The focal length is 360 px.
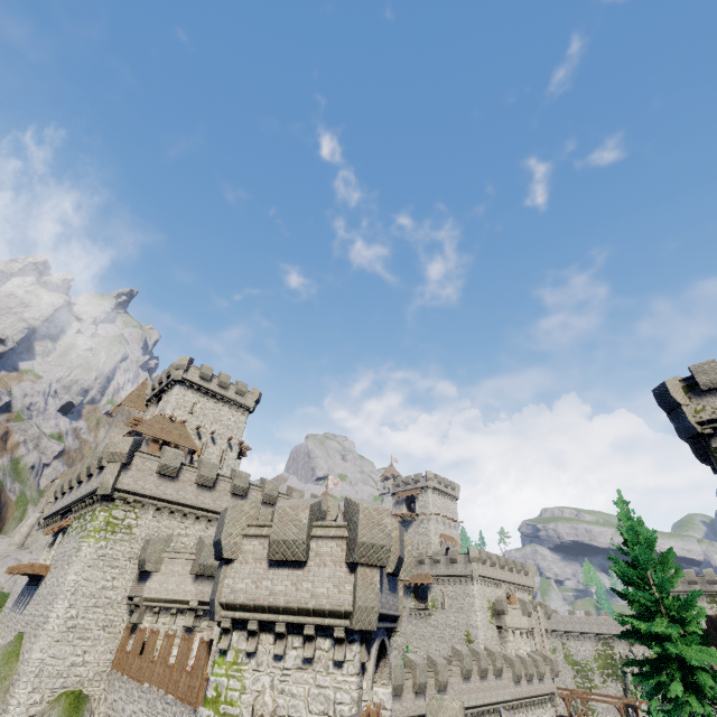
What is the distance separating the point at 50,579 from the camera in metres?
24.0

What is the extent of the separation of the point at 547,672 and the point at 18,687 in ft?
167

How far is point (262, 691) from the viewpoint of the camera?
1102cm

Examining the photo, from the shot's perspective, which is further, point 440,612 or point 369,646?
point 440,612

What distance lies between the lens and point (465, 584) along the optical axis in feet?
176

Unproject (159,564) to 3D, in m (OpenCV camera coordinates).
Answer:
(-12.48, 12.90, 22.50)

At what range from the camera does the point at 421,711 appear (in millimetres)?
27766

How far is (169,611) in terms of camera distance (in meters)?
21.6

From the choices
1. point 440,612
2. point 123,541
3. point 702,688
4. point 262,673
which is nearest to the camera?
point 262,673

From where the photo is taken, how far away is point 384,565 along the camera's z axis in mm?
12188

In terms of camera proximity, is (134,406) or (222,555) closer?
(222,555)

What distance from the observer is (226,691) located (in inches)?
444

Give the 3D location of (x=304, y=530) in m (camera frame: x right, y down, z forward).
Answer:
(-1.90, 6.02, 12.55)

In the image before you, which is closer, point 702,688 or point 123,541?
point 702,688

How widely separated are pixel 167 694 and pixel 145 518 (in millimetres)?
11756

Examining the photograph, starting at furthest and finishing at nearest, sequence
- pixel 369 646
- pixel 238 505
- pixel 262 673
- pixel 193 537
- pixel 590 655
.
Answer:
pixel 590 655 > pixel 193 537 > pixel 238 505 > pixel 369 646 > pixel 262 673

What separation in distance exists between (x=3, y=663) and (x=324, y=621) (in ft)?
74.6

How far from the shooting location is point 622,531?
21438 mm

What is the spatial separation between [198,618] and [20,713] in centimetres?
856

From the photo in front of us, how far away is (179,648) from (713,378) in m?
33.4

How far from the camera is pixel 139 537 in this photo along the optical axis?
24500 mm

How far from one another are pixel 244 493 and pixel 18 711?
15.7m

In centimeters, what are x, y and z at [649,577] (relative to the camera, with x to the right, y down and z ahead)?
(1646, 1240, 2030)
